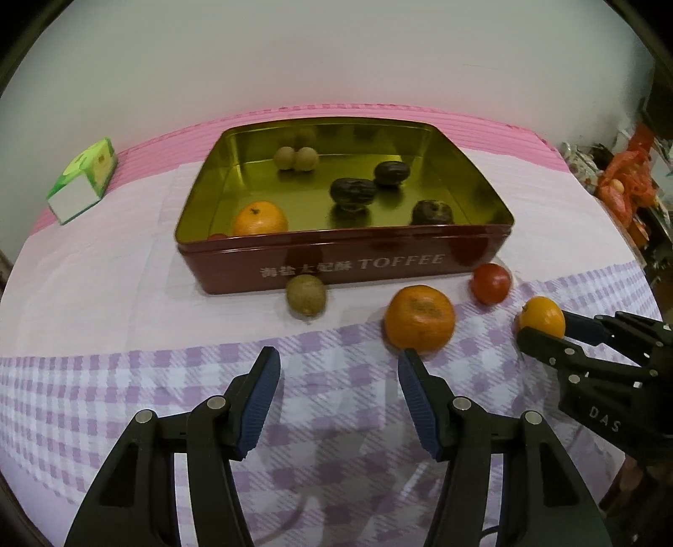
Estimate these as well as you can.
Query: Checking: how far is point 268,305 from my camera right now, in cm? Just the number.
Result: 16.7
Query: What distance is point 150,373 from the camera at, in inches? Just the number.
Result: 5.2
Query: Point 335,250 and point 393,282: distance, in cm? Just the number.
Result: 5.6
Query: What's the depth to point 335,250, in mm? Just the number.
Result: 148
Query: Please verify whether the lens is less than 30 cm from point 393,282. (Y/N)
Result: Y.
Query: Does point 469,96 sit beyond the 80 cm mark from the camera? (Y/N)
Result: N.
